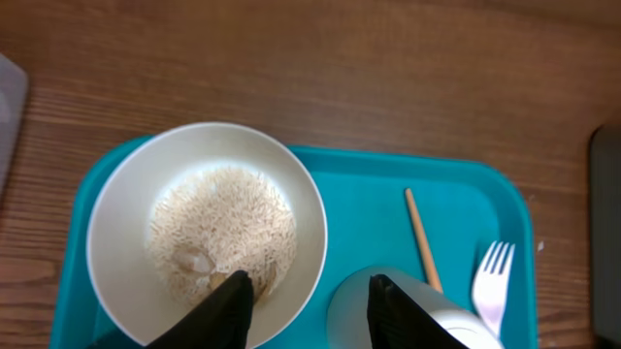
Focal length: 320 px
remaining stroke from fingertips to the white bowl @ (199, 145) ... 10.2 centimeters
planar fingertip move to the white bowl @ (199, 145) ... 6.5 centimeters left, then 0.7 centimeters up
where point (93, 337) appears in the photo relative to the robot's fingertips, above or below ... Below
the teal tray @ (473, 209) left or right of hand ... Right
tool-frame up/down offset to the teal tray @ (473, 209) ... 5.5 centimeters down
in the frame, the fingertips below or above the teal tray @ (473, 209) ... Below
